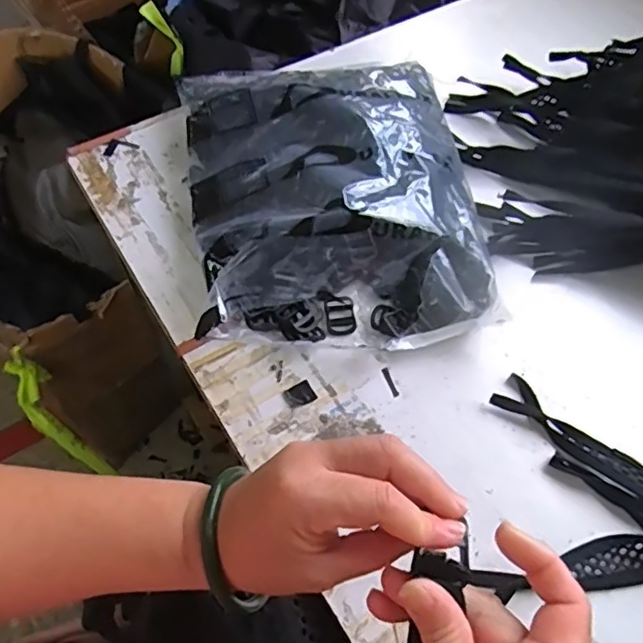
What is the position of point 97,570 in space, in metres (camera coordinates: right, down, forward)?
(-0.116, 0.129, 0.306)

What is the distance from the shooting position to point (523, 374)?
0.516 metres

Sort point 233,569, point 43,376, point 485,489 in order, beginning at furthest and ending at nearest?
point 43,376 > point 485,489 > point 233,569

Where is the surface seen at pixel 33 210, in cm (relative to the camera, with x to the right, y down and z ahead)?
(-48.3, -18.6, 99.7)

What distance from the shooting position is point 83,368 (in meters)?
0.871

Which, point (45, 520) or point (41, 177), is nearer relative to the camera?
point (45, 520)

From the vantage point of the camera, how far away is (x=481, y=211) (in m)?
0.586

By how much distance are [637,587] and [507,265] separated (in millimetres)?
284

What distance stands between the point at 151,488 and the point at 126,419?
778 millimetres

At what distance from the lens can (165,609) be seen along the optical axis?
0.384 meters

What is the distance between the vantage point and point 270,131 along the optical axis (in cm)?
57.4

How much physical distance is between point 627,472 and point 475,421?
0.121 m

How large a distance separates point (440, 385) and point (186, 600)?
0.260 m

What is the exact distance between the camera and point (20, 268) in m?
1.018

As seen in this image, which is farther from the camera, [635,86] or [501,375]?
[635,86]

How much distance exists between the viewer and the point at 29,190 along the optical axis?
3.324 ft

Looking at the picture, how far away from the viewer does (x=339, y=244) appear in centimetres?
51.2

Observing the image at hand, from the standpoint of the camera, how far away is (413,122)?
56.7cm

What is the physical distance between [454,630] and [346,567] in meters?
0.055

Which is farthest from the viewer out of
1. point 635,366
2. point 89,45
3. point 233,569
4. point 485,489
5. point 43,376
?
point 89,45

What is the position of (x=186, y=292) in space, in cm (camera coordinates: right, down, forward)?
(-12.4, -2.7, 54.6)

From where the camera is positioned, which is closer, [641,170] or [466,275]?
[466,275]

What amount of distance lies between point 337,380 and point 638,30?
59.8 cm
